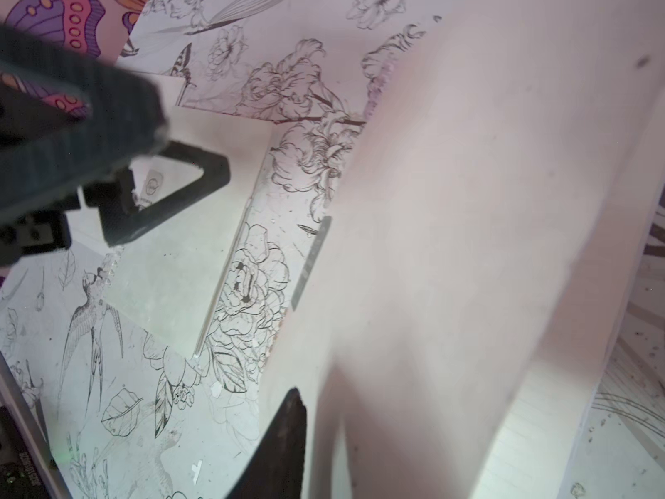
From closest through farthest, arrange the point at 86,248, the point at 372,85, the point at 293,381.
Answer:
the point at 293,381 → the point at 372,85 → the point at 86,248

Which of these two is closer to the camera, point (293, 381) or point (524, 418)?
point (524, 418)

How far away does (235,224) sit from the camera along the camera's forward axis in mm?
267

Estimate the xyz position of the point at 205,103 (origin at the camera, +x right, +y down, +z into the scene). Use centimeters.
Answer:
(-14.1, -15.2, 31.3)

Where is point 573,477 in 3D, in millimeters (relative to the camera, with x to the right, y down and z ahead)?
(129, 113, 148)

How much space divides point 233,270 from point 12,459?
325mm

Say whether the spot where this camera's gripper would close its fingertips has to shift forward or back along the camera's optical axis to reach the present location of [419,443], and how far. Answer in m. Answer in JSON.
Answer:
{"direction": "forward", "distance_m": 0.051}

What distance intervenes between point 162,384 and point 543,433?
0.983ft

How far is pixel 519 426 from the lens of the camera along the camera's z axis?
160 millimetres

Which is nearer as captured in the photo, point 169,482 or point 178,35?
point 169,482

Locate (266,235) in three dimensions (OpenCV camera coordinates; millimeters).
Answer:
(-59, -11, 251)

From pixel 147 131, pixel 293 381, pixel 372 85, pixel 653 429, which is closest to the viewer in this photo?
pixel 147 131

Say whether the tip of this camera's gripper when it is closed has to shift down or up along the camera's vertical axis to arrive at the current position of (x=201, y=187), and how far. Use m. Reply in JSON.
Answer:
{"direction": "up", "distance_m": 0.083}

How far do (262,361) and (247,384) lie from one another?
0.02 metres

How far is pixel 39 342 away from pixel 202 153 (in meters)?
0.38

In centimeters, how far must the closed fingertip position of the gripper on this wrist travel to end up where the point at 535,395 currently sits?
13.4

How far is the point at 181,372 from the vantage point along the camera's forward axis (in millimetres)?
261

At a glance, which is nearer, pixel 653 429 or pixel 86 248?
pixel 653 429

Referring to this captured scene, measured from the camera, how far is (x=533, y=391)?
160 mm

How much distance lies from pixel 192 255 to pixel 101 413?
178 mm

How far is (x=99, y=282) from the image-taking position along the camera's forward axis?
32.9 cm

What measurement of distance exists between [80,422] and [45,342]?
0.381 feet

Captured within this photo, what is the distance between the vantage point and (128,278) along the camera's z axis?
0.31 metres

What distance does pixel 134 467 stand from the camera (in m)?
0.26

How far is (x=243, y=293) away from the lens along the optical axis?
0.820ft

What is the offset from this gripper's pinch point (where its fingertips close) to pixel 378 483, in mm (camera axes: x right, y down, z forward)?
(16, 41, 20)

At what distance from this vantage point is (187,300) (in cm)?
27.2
